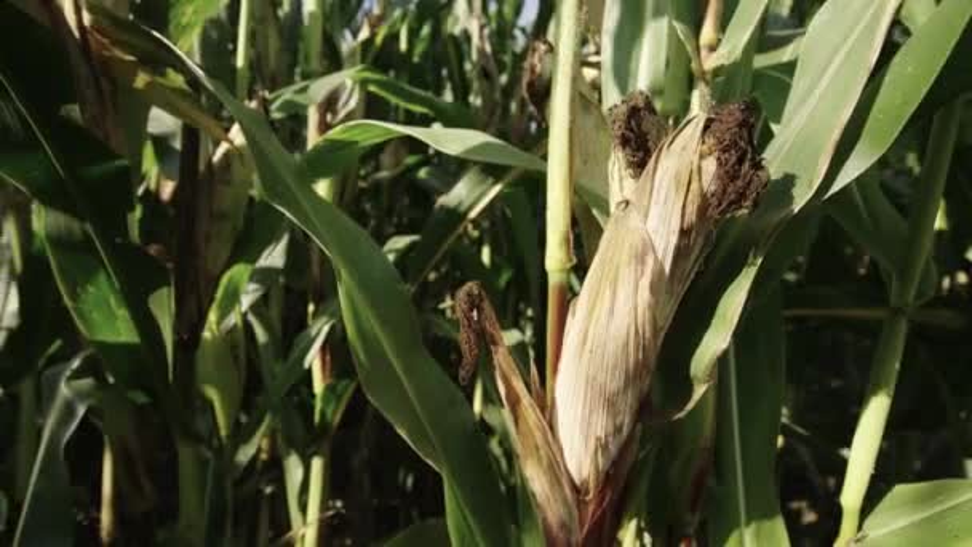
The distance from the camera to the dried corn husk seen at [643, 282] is 820 mm.
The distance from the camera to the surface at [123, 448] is 1102 mm.
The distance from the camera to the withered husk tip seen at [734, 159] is 814 mm.
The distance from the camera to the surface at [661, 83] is 969 mm.
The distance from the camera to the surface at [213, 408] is 1213 mm.
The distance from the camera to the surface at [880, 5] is 899 mm.
